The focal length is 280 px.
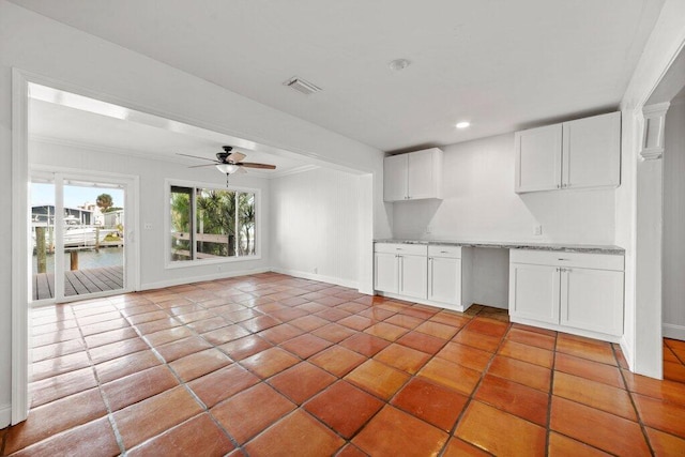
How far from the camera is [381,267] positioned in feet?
15.3

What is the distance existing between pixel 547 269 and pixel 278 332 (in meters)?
3.16

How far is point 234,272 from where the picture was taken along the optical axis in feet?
21.5

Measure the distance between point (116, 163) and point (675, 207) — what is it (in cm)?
781

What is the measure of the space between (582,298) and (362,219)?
10.1 feet

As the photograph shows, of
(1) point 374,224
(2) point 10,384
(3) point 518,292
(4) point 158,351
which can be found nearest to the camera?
(2) point 10,384

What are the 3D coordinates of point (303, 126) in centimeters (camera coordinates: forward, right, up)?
(352, -49, 128)

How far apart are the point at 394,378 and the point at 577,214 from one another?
10.3ft

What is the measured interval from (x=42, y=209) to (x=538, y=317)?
721 centimetres

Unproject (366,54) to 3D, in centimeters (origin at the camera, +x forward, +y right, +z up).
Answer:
(221, 19, 137)

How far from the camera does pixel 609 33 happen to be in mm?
1931

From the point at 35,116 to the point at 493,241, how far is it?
6180 millimetres

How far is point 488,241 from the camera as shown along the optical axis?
13.7 ft

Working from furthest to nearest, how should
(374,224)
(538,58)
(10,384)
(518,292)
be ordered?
(374,224) → (518,292) → (538,58) → (10,384)

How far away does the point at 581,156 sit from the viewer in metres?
3.21

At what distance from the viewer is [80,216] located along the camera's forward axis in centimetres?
468

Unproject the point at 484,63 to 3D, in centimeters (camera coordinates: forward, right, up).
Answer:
(231, 117, 136)

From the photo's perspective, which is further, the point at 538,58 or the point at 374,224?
the point at 374,224

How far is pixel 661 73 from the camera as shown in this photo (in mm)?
1786

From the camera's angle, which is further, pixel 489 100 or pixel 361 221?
pixel 361 221

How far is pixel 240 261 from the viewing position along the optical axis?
6680mm

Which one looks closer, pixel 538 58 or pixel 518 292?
pixel 538 58

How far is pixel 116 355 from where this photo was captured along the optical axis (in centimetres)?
264
